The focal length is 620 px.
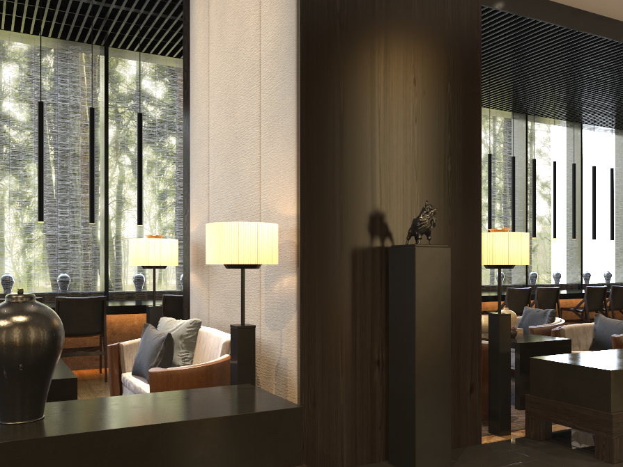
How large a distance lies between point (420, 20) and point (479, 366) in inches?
82.6

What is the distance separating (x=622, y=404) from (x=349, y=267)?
1734mm

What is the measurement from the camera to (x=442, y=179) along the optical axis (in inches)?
146

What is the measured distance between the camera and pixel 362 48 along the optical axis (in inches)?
137

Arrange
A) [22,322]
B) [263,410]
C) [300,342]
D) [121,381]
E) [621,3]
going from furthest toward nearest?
[621,3] → [121,381] → [300,342] → [263,410] → [22,322]

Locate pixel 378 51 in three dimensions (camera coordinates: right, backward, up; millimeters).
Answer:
(376, -3521, 1016)

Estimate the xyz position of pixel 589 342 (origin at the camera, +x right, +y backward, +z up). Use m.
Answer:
(2.52, -5.57, -0.99)

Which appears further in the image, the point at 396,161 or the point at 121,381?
the point at 121,381

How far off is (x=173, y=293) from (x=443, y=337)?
18.6 feet

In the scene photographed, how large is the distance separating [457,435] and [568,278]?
9.33 metres

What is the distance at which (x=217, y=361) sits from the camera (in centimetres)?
337

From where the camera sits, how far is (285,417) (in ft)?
8.06

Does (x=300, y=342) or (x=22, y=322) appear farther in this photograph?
(x=300, y=342)

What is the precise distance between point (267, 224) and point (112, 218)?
544 centimetres

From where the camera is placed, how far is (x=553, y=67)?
8872 mm

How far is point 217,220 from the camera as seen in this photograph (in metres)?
4.44

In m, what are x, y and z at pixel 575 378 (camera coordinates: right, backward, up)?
(1.56, -3.61, -0.86)

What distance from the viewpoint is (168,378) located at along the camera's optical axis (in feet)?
10.6

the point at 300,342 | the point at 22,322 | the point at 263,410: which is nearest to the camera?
the point at 22,322

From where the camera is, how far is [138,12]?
7016 millimetres

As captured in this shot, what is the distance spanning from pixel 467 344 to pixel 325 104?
1.67 m

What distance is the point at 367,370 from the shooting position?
338 centimetres

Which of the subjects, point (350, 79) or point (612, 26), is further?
point (612, 26)
